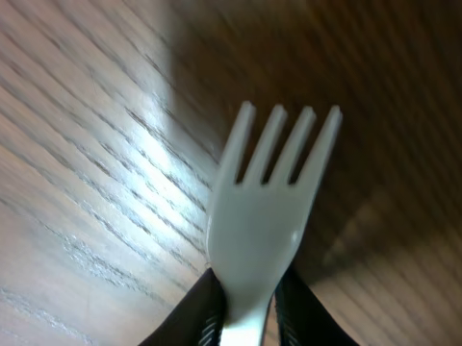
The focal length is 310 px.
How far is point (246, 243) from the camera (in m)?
0.079
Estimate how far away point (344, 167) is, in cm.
7.3
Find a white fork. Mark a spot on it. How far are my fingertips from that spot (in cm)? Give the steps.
Where the fingertips would meet: pixel (243, 284), depth ≈ 9.5 cm
White fork: pixel (258, 212), depth ≈ 7.6 cm
Forward = object depth − fingertip depth = 7.6 − 9.5 = -1.9 cm
Right of the fingertips ≈ 0.4 cm
Down from the fingertips ≈ -2.4 cm
Distance = √(forward² + right² + down²) = √((-1.9)² + 0.4² + (-2.4)²) = 3.1 cm
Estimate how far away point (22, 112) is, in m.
0.072
